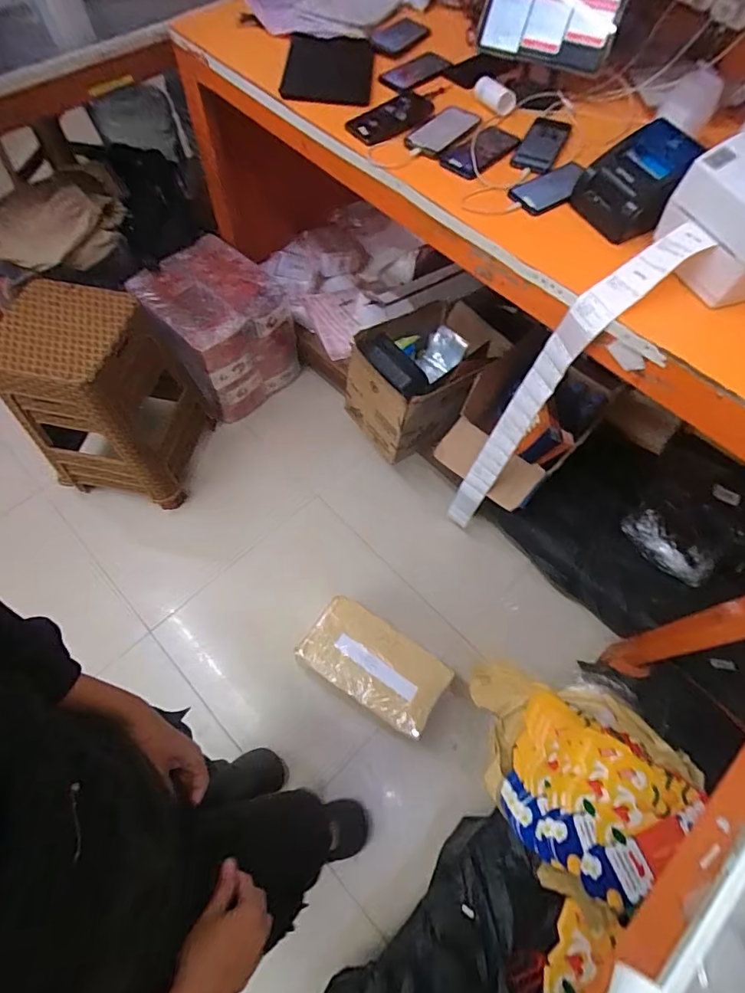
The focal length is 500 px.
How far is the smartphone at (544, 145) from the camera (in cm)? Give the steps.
Edge pixels: (560, 121), (531, 172)
True span parallel to the image plane ≈ 11.4 cm
Apparent span = √((560 - 531)² + (172 - 121)²) = 59 px
Depth = focal length · true span / apparent span = 500 · 11.4 / 59 = 96.6 cm
